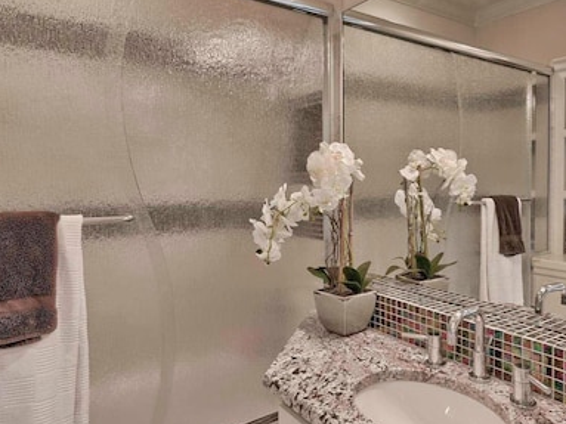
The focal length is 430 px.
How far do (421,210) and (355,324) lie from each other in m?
0.41

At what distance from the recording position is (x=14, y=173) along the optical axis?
1153mm

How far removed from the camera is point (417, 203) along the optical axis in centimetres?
131

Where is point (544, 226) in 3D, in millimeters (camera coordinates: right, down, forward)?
(622, 35, 943)

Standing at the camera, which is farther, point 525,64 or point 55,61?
point 55,61

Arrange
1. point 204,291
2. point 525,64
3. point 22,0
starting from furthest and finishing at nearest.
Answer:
point 204,291 > point 22,0 > point 525,64

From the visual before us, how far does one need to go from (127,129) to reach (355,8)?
2.88 ft

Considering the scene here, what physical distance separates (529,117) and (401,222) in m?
0.53

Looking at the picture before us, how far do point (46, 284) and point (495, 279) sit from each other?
112 centimetres

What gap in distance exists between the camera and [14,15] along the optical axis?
1.14 m

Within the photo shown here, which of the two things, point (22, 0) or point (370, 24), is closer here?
point (22, 0)

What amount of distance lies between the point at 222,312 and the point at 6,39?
0.92m

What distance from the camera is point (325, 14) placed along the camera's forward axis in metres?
1.55

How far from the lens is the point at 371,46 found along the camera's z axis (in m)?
1.51

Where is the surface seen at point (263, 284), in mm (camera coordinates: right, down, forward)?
(-56, 246, 1473)

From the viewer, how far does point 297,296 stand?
5.05ft

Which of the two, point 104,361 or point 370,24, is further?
point 370,24

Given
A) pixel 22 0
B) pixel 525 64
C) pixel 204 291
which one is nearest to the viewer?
pixel 525 64

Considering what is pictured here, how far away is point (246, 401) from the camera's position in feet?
4.75

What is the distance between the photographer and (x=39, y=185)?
118 centimetres

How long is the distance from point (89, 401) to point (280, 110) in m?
1.02

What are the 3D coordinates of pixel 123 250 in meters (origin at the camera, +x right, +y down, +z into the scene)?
(-0.44, 0.11, 1.27)

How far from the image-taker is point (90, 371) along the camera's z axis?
4.09 ft
